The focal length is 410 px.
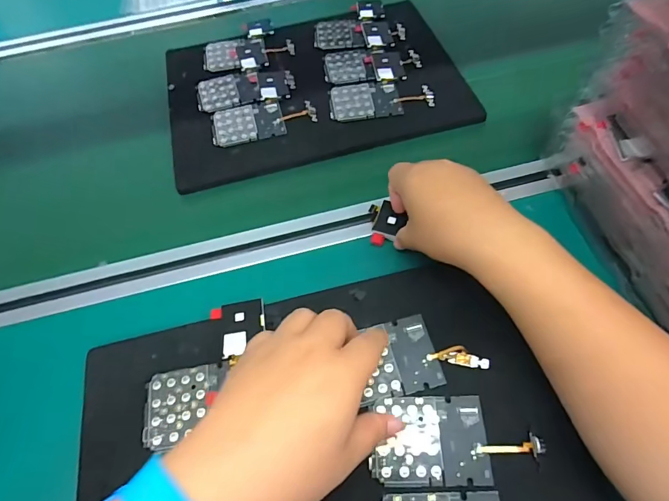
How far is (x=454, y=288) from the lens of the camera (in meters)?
0.337

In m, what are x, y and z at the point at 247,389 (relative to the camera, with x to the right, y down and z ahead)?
(-0.045, 0.071, 0.210)

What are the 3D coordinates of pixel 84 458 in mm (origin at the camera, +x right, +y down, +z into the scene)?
(-182, 151, 294)

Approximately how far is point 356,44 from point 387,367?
0.417 meters

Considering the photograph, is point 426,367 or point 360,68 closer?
point 426,367

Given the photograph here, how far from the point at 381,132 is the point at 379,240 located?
14.5cm

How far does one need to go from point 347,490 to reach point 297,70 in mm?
458

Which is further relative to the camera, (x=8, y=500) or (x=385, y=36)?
(x=385, y=36)

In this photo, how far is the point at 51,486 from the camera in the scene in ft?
1.111

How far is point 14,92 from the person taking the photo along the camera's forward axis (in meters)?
0.643

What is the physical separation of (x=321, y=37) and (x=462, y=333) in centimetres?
43.1

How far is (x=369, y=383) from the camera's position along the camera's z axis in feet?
1.001

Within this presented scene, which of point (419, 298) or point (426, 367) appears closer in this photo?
point (426, 367)

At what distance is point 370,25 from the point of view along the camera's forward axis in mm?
541

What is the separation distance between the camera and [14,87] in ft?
2.092

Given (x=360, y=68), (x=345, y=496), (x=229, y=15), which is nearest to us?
(x=345, y=496)

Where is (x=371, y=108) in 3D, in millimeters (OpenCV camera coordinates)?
(42, -162, 463)

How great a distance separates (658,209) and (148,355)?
0.407 metres

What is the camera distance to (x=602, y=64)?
32.9 cm

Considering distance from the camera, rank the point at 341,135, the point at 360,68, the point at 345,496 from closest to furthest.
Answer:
the point at 345,496 < the point at 341,135 < the point at 360,68

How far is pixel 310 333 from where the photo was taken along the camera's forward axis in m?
0.241

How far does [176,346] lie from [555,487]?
293 mm

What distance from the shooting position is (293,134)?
0.458 metres
